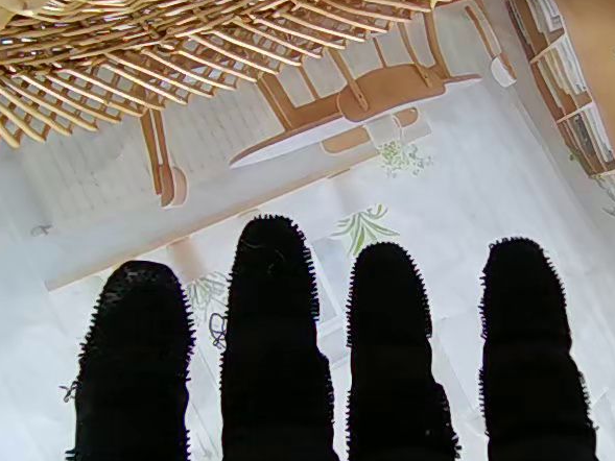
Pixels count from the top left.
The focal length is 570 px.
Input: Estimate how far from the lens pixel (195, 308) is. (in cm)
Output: Somewhere near 68.4 cm.
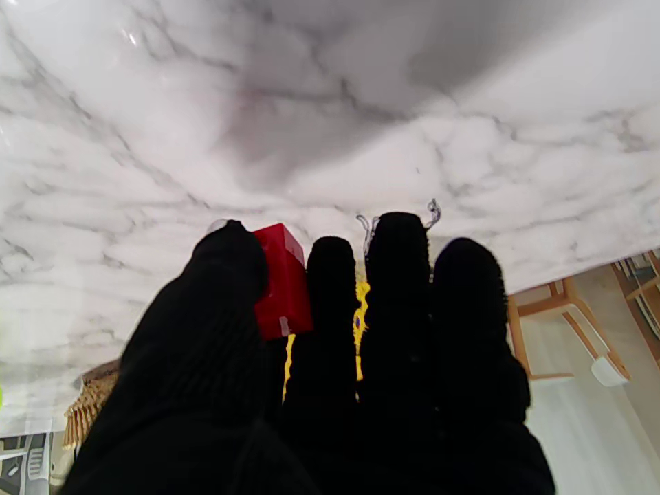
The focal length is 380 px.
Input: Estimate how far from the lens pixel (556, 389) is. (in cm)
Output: Somewhere near 66.4 cm.
